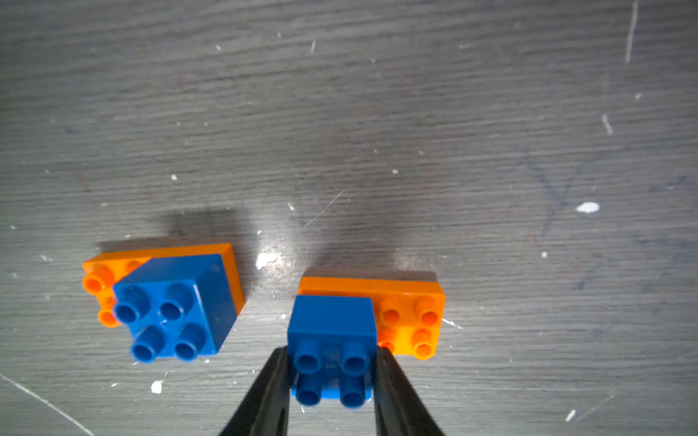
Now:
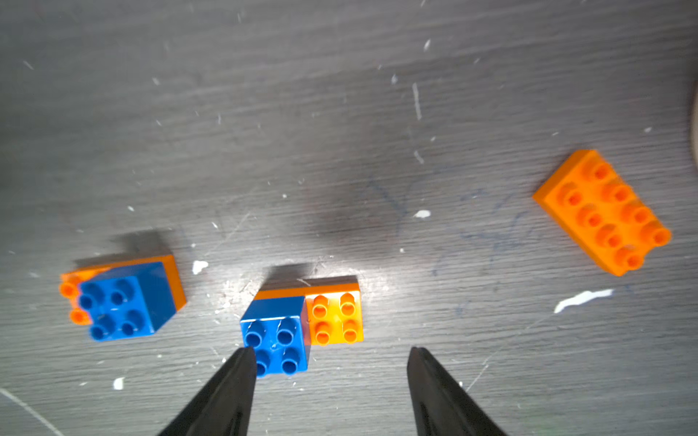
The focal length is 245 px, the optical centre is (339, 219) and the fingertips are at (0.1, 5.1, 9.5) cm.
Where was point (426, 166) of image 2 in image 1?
[615, 139]
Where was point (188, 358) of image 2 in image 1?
[242, 366]
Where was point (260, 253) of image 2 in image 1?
[349, 247]
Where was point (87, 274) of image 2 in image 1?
[118, 265]
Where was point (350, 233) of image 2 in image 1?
[478, 228]
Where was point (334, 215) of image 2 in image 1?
[461, 202]
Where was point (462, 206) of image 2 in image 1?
[648, 200]
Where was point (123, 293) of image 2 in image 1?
[178, 303]
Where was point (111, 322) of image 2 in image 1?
[159, 337]
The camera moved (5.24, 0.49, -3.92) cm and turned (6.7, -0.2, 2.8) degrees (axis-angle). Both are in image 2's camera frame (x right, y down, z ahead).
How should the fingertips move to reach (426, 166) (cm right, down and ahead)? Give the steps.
Match in image 1: (615, 139)
Lens distortion: small
Corrected for the turn = (615, 139) rotated by (-6.7, 0.2, -2.8) degrees = (604, 157)
Parallax in x = 604 - 426 = 178 px
Pixels from centre = 604 - 339 = 265 px
Depth = (focal length * move right - pixels from centre * move ahead) / parallax = (245 * 5.24 - 265 * (-3.92)) / 178 = (1283.8 - (-1038.8)) / 178 = 2322.6 / 178 = 13.0 cm
Right of the camera ≈ 4.6 cm
Down from the camera ≈ -2.6 cm
From the fingertips = (right, down, depth) - fingertips = (4.6, -2.6, 13.0) - (0.1, 5.1, 9.5) = (4.5, -7.7, 3.5) cm
Would the fingertips close on that exact spot? no
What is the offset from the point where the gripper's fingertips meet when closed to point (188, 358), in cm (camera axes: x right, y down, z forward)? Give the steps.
Match in image 1: (242, 366)
Lens distortion: small
Corrected for the turn = (242, 366) rotated by (-6.7, 0.2, -2.8) degrees = (243, 413)
Parallax in x = 243 - 188 = 55 px
Pixels from centre = 243 - 339 = -96 px
Depth = (focal length * move right - pixels from centre * move ahead) / parallax = (245 * 5.24 - (-96) * (-3.92)) / 55 = (1283.8 - 376.32) / 55 = 907.48 / 55 = 16.5 cm
Right of the camera ≈ -10.3 cm
Down from the camera ≈ 8.8 cm
From the fingertips = (right, down, depth) - fingertips = (-10.3, 8.8, 16.5) - (0.1, 5.1, 9.5) = (-10.4, 3.7, 7.0) cm
Would the fingertips close on that exact spot? no
